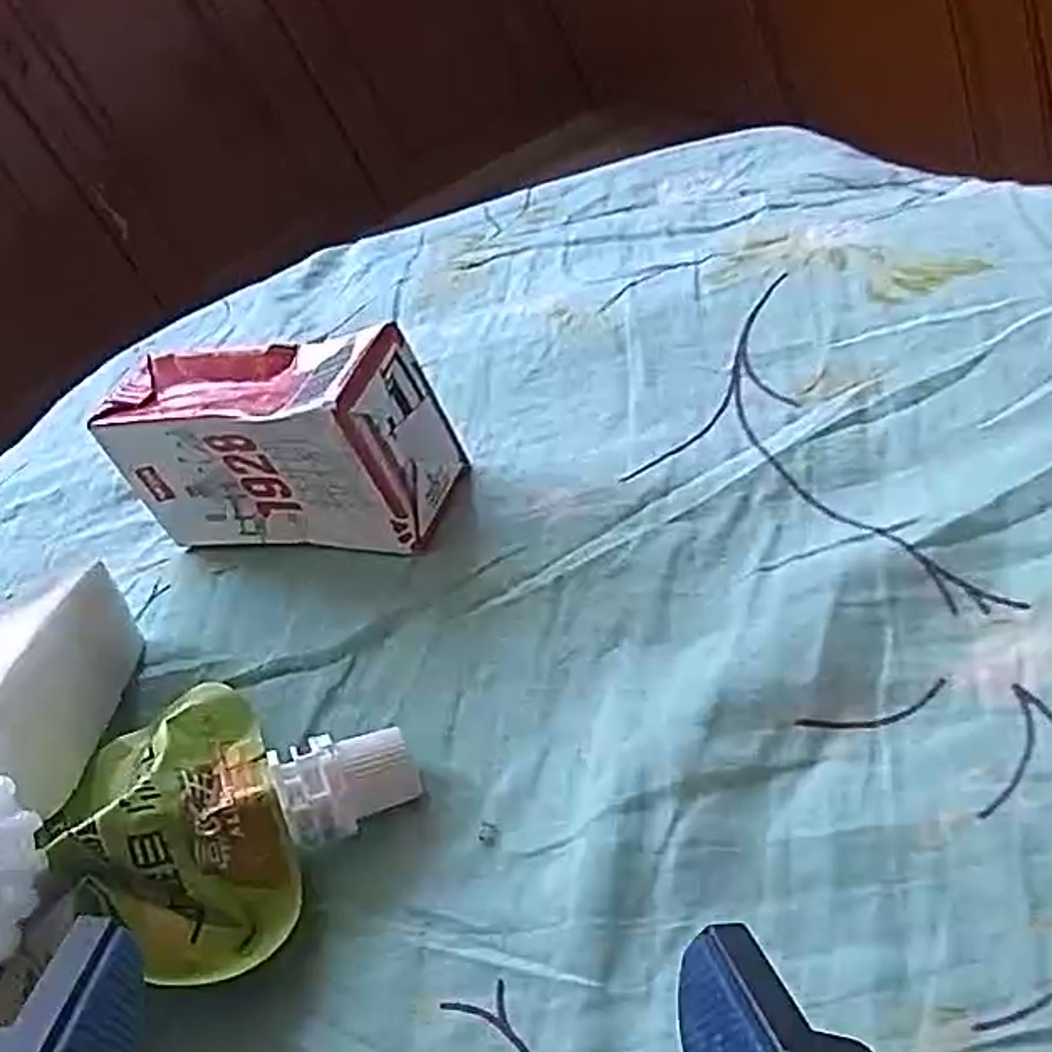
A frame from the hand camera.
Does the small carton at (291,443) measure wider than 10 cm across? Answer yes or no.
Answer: no
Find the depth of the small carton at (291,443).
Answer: approximately 0.236 m
